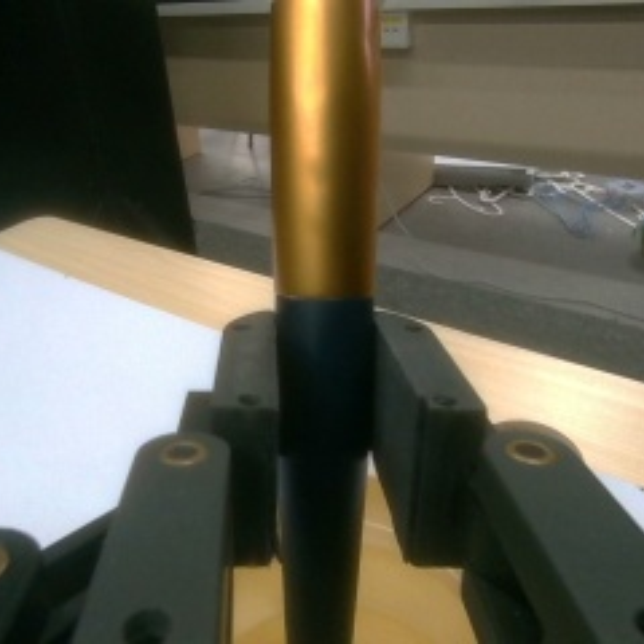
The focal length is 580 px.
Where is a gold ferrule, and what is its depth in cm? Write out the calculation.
Location: (326, 30)
Opposite edges: (272, 148), (377, 148)
Span in the image = 377 - 272 = 105 px
Real span ~ 1.5 cm
Distance from the camera = focal length * real span / span in the image = 580 * 1.5 / 105 = 8.3 cm
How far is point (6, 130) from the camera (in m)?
1.01
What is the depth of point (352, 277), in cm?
8.4
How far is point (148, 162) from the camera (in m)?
1.35
